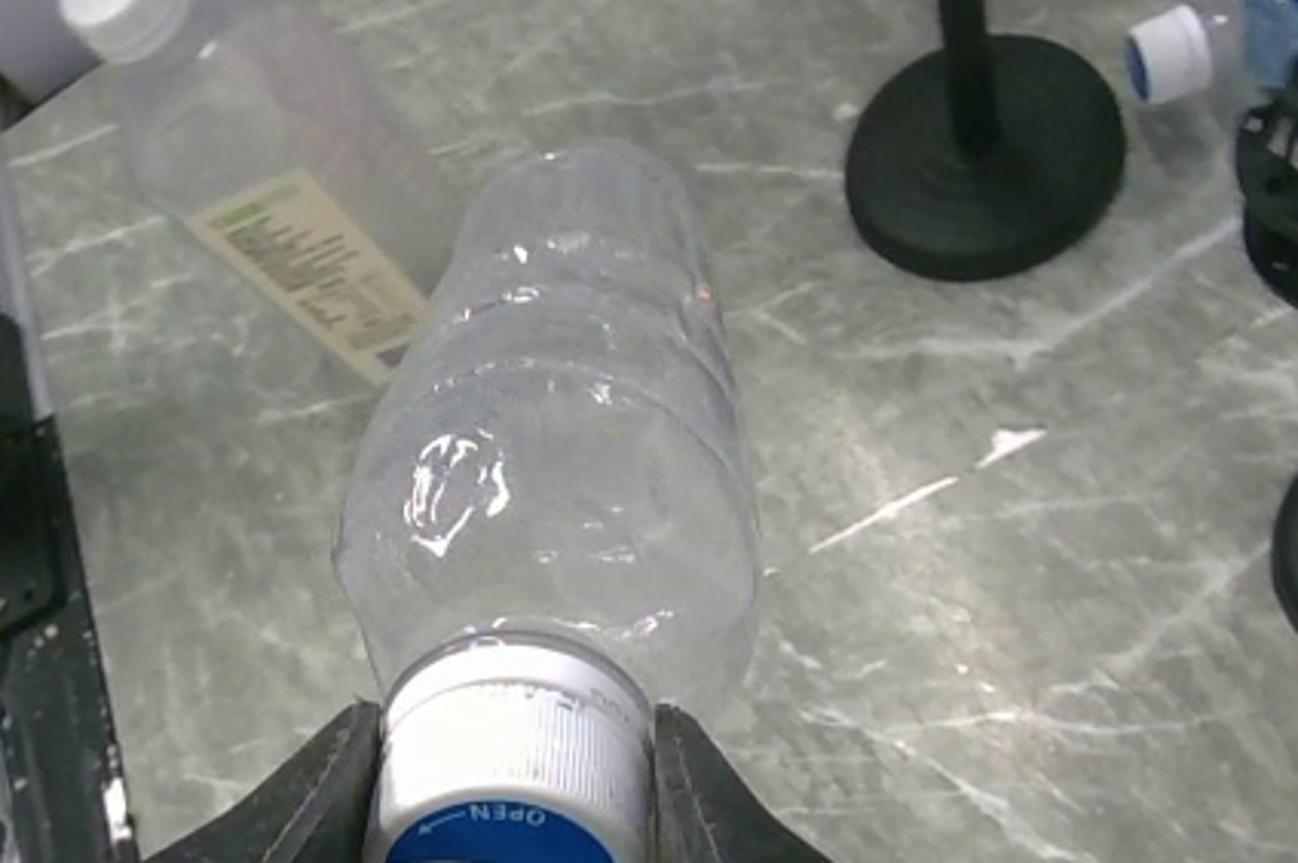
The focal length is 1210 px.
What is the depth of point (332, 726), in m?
0.135
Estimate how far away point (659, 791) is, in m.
0.124
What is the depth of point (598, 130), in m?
0.578
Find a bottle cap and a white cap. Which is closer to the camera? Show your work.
Bottle cap: pixel (1167, 50), depth ≈ 45.2 cm
White cap: pixel (509, 830), depth ≈ 11.8 cm
Comparison: 11.8 < 45.2
Answer: white cap
